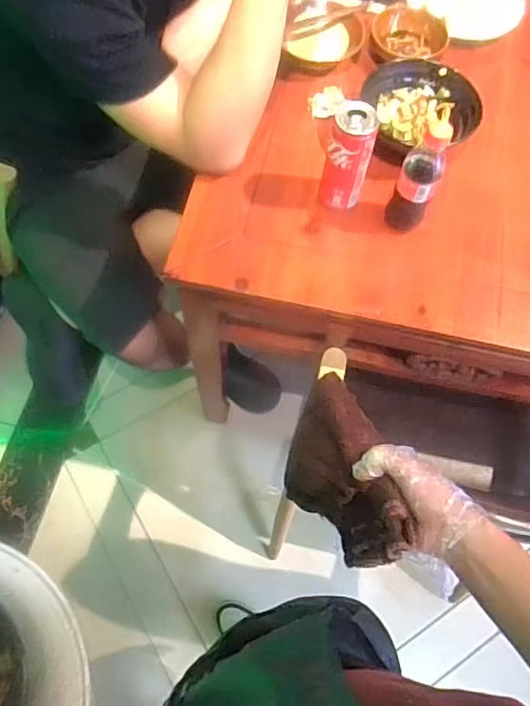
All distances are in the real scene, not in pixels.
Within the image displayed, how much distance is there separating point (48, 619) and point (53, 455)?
1.017m

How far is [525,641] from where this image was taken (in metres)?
0.411

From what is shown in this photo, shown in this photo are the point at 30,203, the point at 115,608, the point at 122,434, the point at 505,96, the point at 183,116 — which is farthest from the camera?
the point at 122,434

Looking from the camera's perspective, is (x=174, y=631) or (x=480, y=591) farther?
(x=174, y=631)

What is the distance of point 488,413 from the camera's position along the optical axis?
1.014 meters

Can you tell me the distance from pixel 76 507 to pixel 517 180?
115.5 centimetres

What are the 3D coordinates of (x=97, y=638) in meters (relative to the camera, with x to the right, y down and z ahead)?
(-0.354, 0.605, 1.175)

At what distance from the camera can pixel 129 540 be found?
128.5 cm

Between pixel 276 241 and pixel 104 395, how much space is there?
2.682 ft

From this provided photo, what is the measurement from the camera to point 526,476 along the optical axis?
0.992 m

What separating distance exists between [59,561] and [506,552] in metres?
1.118

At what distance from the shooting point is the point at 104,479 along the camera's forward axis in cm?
135.4

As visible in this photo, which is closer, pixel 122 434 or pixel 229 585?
pixel 229 585

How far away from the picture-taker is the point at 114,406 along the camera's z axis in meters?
1.404

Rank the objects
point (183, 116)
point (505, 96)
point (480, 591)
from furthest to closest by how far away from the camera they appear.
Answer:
point (505, 96)
point (183, 116)
point (480, 591)

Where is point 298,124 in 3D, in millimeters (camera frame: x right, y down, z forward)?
(51, -346, 843)

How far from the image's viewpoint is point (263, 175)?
0.804 meters

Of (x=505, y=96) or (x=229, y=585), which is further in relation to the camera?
(x=229, y=585)

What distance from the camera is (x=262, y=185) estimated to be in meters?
0.797

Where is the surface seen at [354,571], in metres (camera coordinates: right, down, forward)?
(0.207, 0.505, 1.277)

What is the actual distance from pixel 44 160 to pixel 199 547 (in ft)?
2.870

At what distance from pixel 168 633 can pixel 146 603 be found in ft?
0.264

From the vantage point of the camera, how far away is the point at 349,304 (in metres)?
0.731
